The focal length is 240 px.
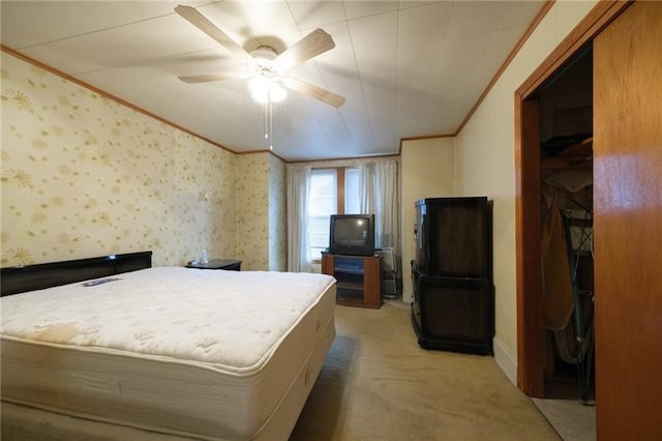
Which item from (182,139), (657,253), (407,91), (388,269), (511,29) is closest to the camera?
(657,253)

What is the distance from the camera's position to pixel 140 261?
8.25ft

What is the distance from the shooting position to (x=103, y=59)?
1.78 m

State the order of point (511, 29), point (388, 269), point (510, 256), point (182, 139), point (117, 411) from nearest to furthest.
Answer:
point (117, 411), point (511, 29), point (510, 256), point (182, 139), point (388, 269)

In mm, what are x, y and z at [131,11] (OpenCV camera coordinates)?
(-1150, -1203, 1367)

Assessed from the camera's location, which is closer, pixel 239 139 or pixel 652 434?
pixel 652 434

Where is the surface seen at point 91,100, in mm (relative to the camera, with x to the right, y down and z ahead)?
(-2155, -1075, 2131)

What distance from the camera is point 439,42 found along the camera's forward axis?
1.60 m

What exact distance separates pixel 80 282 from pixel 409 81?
10.7 feet

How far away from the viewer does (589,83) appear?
5.74 feet

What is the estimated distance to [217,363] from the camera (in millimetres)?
824

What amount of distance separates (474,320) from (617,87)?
189 centimetres

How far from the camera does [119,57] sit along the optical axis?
5.78ft

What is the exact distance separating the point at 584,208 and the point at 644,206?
126 centimetres

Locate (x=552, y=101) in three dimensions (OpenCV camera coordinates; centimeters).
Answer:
(175, -94, 187)

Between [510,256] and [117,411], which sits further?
[510,256]

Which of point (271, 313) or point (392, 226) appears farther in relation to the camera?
point (392, 226)

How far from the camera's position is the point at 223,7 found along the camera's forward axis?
1.33 metres

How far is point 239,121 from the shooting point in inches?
114

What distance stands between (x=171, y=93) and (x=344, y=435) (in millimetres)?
3039

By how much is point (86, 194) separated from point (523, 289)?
11.7 ft

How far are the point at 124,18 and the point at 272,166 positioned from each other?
2.77 m

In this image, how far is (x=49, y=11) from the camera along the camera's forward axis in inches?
53.9
